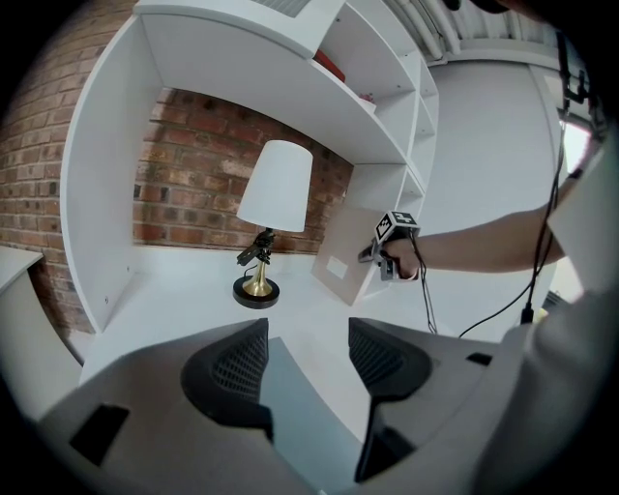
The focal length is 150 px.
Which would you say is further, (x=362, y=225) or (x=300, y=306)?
(x=362, y=225)

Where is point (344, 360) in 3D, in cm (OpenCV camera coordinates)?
(7.6, 23.9, 26.0)

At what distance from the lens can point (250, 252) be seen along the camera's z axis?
12.55 inches

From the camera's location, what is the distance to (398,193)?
16.34 inches

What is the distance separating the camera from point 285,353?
0.630 ft

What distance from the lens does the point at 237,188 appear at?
0.434 m

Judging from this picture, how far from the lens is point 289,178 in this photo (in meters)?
0.266

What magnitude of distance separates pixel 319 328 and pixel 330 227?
1.193ft

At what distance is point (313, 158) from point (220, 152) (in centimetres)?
34.8

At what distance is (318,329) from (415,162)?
0.840 m

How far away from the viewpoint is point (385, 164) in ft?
1.475

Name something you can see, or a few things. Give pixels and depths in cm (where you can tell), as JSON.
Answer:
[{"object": "teal cover", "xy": [301, 416]}, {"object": "beige binder", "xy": [343, 257], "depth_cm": 50.5}]

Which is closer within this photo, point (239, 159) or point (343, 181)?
point (239, 159)

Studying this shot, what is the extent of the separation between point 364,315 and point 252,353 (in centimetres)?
44.7

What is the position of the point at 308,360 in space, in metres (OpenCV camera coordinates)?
(-0.001, 0.220, 0.244)

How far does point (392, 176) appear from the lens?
1.417ft

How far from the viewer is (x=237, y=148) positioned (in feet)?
1.261

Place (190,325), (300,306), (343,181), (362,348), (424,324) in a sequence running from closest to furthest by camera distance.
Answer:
(362,348) → (190,325) → (300,306) → (424,324) → (343,181)
